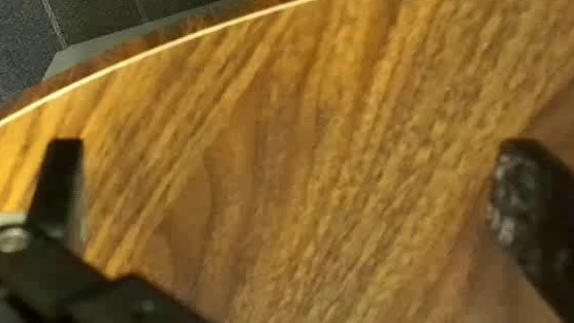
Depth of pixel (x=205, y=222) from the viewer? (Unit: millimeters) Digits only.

228

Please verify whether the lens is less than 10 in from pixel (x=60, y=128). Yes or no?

Yes.

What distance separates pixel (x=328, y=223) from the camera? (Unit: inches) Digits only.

9.2

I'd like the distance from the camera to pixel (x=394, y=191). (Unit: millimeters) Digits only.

232

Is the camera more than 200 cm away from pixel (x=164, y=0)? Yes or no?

No.

